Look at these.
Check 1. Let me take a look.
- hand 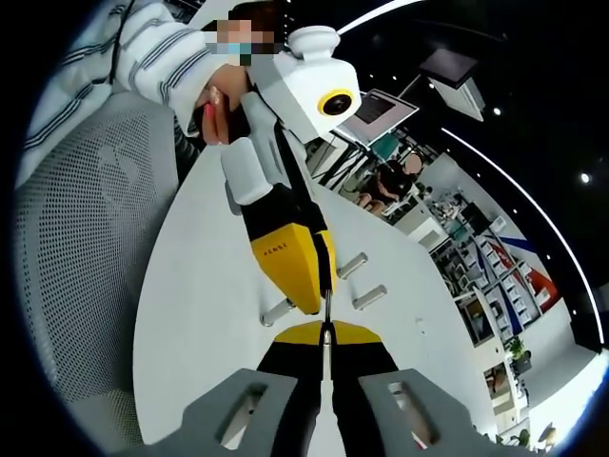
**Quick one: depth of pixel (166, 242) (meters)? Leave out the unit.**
0.20

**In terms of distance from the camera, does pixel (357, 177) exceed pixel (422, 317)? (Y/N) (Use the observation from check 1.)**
Y

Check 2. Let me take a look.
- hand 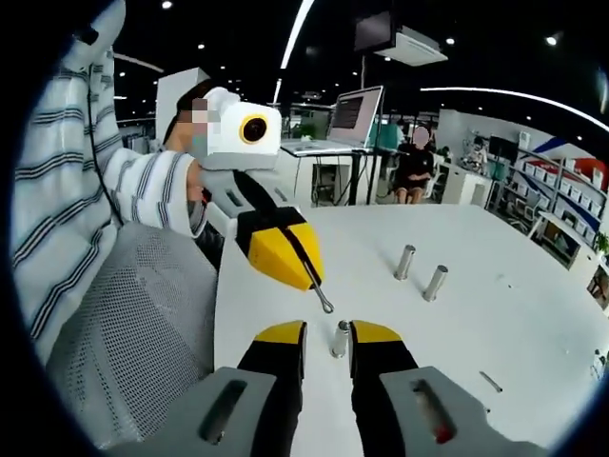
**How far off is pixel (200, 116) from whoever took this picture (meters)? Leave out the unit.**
0.14

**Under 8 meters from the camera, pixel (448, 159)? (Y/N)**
Y

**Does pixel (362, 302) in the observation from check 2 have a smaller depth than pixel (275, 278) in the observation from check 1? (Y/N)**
N

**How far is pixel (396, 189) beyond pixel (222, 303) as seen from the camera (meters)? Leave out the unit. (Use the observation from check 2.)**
1.87

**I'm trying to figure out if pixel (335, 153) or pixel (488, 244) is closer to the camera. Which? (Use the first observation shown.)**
pixel (335, 153)

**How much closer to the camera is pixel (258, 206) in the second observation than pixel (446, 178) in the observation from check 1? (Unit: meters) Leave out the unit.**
4.81

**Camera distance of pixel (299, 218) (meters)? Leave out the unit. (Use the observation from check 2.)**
0.16

